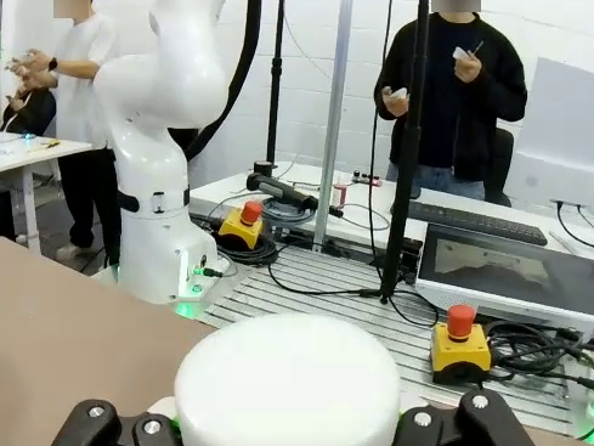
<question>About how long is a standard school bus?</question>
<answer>About 10 to 14 metres</answer>
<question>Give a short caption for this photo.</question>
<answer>White robot arm in a busy lab</answer>
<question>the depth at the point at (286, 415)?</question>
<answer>8.9 cm</answer>
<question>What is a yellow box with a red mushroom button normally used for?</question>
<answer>It is used to stop a machine quickly in an emergency.</answer>
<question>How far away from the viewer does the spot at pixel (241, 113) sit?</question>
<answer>285.5 cm</answer>
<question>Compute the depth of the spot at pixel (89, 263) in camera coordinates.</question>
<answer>222.7 cm</answer>
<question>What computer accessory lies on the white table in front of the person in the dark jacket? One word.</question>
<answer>Keyboard</answer>
